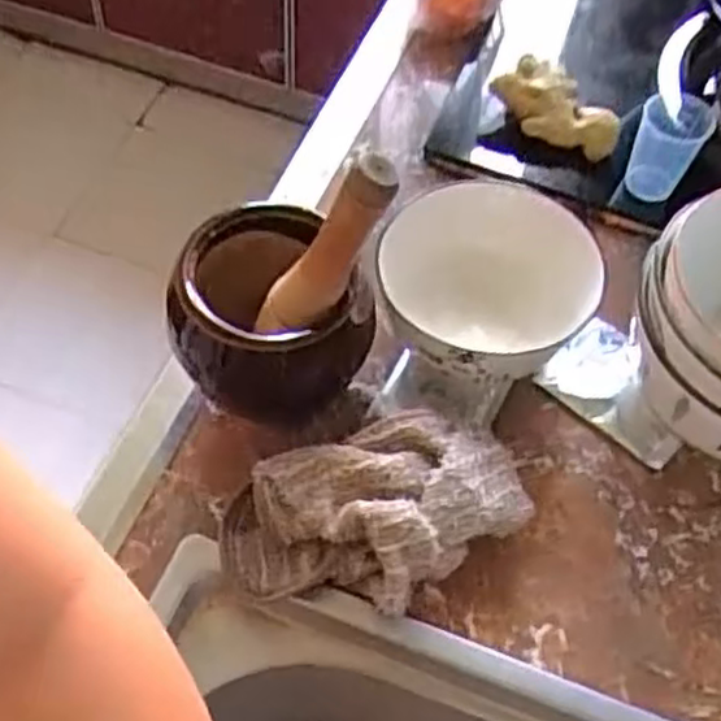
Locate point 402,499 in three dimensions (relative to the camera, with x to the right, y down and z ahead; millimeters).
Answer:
(20, 70, 453)

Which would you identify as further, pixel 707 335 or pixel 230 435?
pixel 230 435

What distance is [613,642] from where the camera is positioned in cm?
47.2

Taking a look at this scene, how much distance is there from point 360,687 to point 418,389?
0.575 feet

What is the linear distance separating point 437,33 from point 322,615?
17.78 inches

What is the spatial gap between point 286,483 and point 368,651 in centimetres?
9.6

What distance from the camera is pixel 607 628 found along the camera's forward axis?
475 millimetres

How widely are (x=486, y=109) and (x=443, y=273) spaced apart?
0.292m

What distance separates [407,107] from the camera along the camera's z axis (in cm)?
71.4

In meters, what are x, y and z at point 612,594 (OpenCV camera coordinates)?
(0.134, 0.125, 0.485)

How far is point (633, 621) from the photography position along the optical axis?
47.8cm

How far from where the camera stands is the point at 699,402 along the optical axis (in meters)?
0.468

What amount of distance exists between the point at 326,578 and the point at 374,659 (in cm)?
4.9

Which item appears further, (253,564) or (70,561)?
(253,564)

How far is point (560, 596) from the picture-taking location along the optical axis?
0.482 metres

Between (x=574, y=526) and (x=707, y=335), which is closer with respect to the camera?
(x=707, y=335)

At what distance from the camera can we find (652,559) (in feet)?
1.639

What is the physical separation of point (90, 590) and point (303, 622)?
0.224 m

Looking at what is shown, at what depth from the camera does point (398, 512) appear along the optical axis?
0.448 meters

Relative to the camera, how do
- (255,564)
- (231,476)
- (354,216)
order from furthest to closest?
(231,476)
(255,564)
(354,216)

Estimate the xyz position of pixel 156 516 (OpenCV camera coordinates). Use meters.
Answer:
(-0.112, 0.086, 0.494)

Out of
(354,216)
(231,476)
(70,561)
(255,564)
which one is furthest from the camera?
(231,476)

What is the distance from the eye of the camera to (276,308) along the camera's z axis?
0.477 m
